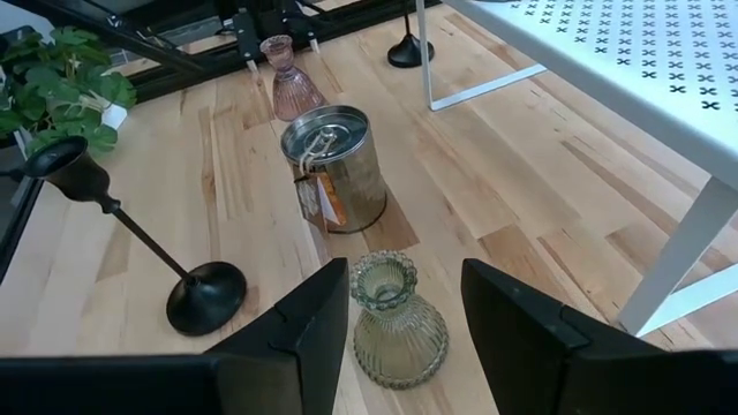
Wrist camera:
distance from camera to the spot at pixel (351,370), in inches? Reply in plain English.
The z-distance from the camera to the spot at pixel (351,370) is 10.6 inches.
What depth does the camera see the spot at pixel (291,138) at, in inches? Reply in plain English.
Looking through the camera, the spot at pixel (291,138) is about 12.4 inches away.
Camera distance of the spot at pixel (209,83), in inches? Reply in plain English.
The spot at pixel (209,83) appears at a camera distance of 23.9 inches.
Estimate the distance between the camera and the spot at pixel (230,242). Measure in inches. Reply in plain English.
The distance from the camera to the spot at pixel (230,242) is 14.5 inches.
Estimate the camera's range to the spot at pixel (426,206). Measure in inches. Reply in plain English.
The depth of the spot at pixel (426,206) is 14.1 inches.
